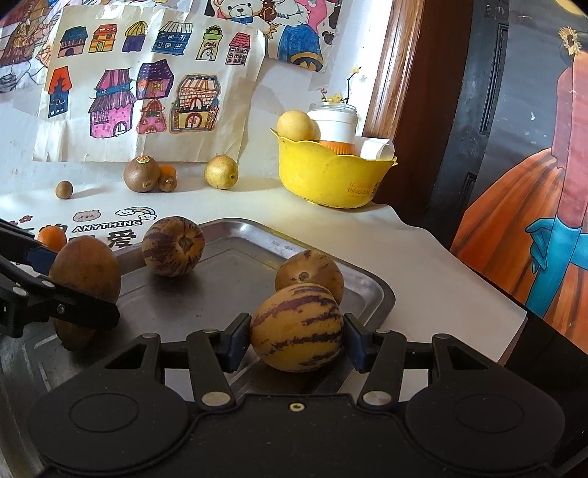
The kiwi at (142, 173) lands on which side, left or right, if the image is flipped top-to-bottom?
1) left
2) right
Answer: 1
If a curtain were drawn across the photo starting from the right edge, would the kiwi be hidden before the centre is?
1) yes
2) no
Answer: 2
If the photo is revealed on screen with a downward wipe, which of the striped yellow melon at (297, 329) or the kiwi shows up first?
1) the striped yellow melon
2) the kiwi
Answer: 2
Reading the image line by line, starting at the top like a page of text, which of the rounder tan fruit at (307, 266) or the kiwi comes later?
1) the rounder tan fruit
2) the kiwi
Answer: 1
